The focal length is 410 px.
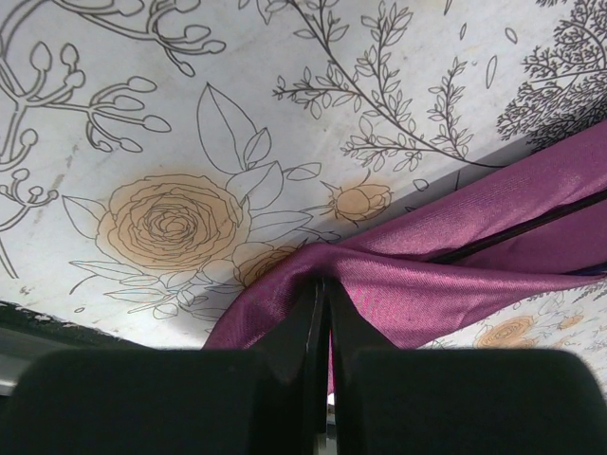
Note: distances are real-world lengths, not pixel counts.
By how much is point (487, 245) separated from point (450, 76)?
73mm

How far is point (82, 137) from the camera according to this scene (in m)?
0.094

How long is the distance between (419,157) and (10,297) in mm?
127

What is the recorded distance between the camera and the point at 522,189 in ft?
0.424

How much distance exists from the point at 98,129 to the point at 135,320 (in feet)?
0.253

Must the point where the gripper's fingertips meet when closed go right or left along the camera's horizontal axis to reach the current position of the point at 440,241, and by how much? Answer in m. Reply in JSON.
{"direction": "right", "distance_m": 0.039}

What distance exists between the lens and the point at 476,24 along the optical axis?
9.4cm

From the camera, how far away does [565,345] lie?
29.6 cm

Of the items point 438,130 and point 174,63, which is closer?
point 174,63

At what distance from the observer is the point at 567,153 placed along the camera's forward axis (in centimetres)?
12.5

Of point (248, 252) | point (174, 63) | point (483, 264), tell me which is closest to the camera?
point (174, 63)

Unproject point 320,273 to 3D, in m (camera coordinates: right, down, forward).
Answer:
(0.006, 0.016, 0.138)

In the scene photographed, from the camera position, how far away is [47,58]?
8.1 centimetres

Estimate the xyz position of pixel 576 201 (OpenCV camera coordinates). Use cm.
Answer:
(10.1, -1.0, 14.4)

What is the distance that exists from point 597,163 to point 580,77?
0.031m

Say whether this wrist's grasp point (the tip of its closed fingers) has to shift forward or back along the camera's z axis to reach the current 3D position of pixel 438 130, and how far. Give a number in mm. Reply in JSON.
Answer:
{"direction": "back", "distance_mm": 34}

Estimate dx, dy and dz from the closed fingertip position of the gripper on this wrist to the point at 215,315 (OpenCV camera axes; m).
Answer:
(-0.041, 0.013, 0.007)

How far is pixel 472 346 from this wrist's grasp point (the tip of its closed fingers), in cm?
14.6

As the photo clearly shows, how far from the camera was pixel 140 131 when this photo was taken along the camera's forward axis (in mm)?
96

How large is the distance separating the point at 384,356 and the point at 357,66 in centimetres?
8.0

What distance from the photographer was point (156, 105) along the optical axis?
0.092m

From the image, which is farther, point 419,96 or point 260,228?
point 260,228

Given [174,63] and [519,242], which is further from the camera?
[519,242]

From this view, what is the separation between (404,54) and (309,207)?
0.051 meters

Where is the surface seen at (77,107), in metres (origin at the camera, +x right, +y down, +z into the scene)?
(-0.047, -0.025, 0.089)

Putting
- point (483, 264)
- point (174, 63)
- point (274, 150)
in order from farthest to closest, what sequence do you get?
point (483, 264)
point (274, 150)
point (174, 63)

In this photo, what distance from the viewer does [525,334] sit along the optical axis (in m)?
0.255
